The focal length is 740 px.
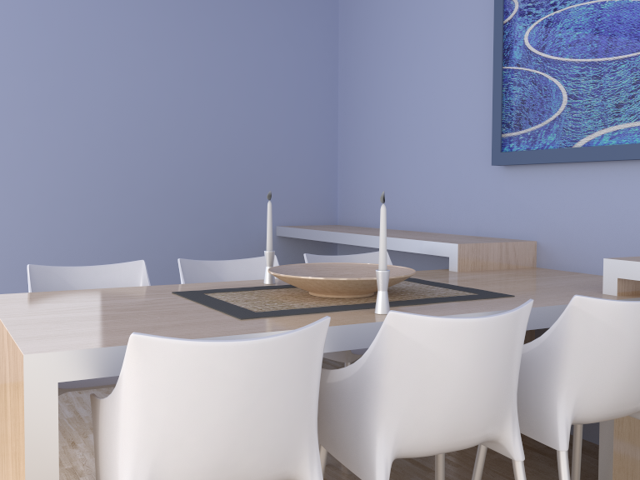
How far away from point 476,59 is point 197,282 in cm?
184

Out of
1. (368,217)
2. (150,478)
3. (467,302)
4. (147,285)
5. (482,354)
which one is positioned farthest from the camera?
(368,217)

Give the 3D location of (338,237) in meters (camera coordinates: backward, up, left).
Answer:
(-4.10, 0.02, -0.10)

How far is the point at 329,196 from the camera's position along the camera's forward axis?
196 inches

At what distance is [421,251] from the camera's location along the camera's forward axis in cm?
344

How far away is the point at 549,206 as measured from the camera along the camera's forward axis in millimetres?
3358

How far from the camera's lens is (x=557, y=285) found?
278cm

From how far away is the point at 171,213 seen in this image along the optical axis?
446 cm

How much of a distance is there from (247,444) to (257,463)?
62mm

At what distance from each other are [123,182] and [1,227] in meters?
0.72

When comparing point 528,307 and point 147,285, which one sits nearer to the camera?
point 528,307

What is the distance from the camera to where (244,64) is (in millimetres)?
4631

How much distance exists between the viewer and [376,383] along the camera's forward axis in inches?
68.9

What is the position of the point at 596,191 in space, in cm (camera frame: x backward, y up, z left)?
(-313, 21, -116)

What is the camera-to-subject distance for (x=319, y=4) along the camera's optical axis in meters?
4.86

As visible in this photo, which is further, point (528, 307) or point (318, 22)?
point (318, 22)

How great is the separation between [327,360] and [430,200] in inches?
49.9

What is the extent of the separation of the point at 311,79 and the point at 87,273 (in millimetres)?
2484

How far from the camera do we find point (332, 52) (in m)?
4.93

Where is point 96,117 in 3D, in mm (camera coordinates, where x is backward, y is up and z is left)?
(-4209, 702, 1286)

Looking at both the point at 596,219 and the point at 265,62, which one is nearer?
the point at 596,219

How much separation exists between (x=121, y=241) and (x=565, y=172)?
250 centimetres

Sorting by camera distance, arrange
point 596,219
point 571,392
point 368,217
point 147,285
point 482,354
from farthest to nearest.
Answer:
1. point 368,217
2. point 596,219
3. point 147,285
4. point 571,392
5. point 482,354
